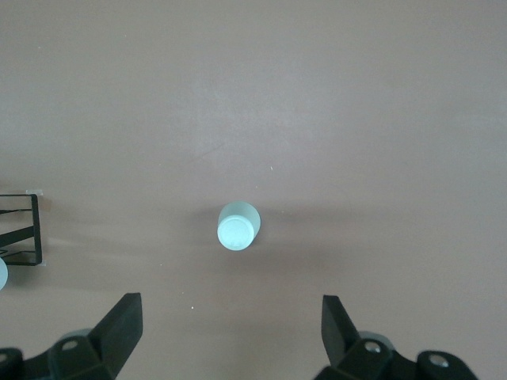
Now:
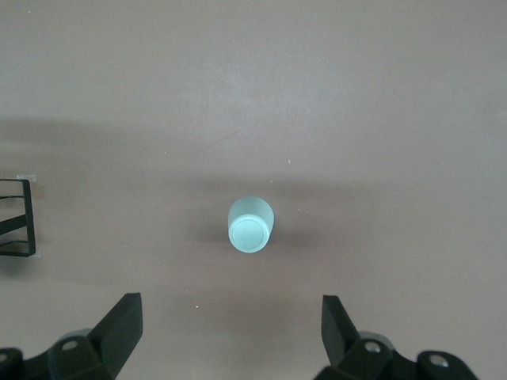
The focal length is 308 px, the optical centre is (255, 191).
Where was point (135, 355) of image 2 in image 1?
[135, 358]
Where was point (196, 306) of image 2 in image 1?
[192, 307]
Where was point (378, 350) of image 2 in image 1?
on the gripper
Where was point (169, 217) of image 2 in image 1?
[164, 223]
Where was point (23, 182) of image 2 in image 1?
[31, 196]
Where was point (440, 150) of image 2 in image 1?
[408, 152]
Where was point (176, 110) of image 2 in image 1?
[168, 126]
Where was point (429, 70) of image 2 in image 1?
[391, 82]
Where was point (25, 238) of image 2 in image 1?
[33, 248]
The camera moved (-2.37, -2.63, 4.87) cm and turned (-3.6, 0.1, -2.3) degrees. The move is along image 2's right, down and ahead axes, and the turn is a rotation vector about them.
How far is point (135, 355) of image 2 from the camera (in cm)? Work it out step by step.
In image 1: (135, 358)
Lens distortion: small
With the camera's turn undone = (135, 358) rotated by (3.6, -0.1, 2.3) degrees = (132, 329)
Parallax in y = 329 − 355 = -26 px
Pixels from centre = 329 − 191 = 138 px
Depth = (focal length × move down − pixels from centre × move ahead) ÷ parallax = (308 × (-2.63) − 138 × 4.87) ÷ (-26) = (-810.04 − 672.06) ÷ (-26) = -1482.1 ÷ (-26) = 57.0 cm
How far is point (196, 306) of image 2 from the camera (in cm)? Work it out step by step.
In image 1: (192, 307)
Lens distortion: small
With the camera's turn undone = (192, 307) rotated by (3.6, -0.1, 2.3) degrees = (189, 283)
Parallax in y = 283 − 306 = -23 px
Pixels from centre = 283 − 191 = 92 px
Depth = (focal length × move down − pixels from centre × move ahead) ÷ parallax = (308 × (-2.63) − 92 × 4.87) ÷ (-23) = (-810.04 − 448.04) ÷ (-23) = -1258.08 ÷ (-23) = 54.7 cm
